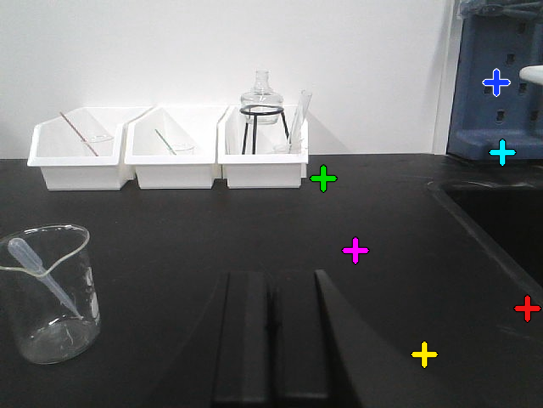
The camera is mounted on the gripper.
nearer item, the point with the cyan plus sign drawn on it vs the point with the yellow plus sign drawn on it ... point with the yellow plus sign drawn on it
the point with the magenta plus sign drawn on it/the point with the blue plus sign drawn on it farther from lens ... point with the blue plus sign drawn on it
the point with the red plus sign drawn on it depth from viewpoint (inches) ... 15.9
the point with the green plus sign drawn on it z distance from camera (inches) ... 30.5
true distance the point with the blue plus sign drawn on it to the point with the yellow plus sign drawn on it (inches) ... 26.7
